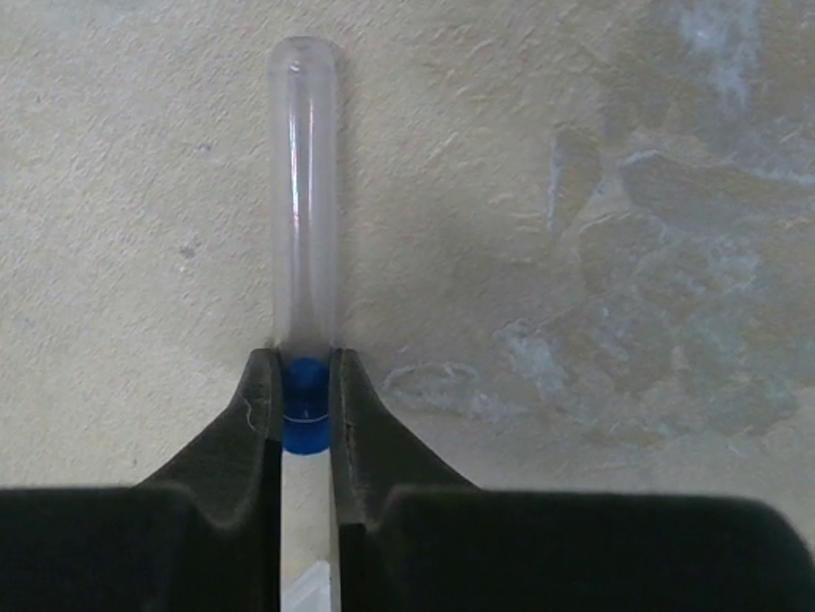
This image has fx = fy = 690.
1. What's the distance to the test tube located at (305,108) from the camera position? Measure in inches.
5.1in
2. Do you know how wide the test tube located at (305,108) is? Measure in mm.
13mm
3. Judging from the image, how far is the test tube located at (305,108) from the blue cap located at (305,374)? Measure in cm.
5.5cm
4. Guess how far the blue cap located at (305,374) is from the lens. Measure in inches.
5.8in
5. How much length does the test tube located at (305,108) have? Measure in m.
0.087m
